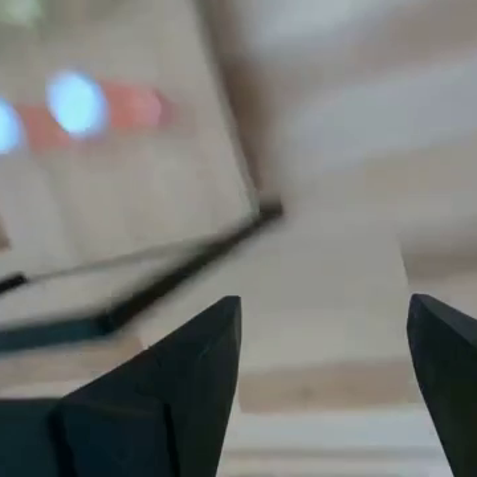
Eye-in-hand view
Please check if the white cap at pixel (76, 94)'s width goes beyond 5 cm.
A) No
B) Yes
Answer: A
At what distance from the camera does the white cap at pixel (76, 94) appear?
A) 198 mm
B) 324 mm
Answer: A
